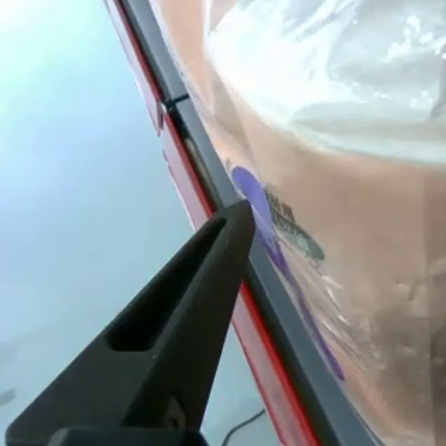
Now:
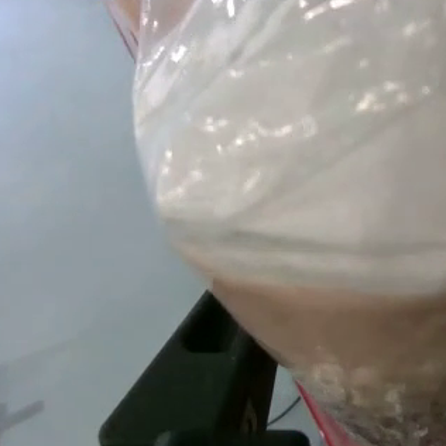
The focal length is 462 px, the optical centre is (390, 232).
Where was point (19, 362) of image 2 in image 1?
out of view
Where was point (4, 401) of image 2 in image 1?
out of view
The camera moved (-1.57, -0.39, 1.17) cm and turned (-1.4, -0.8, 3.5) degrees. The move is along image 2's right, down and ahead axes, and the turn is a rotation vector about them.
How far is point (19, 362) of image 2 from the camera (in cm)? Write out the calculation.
Match in image 1: out of view, so can't triangulate
Depth ≈ 107.6 cm
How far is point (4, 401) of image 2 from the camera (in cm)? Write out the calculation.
Match in image 1: out of view, so can't triangulate
Depth ≈ 104.1 cm
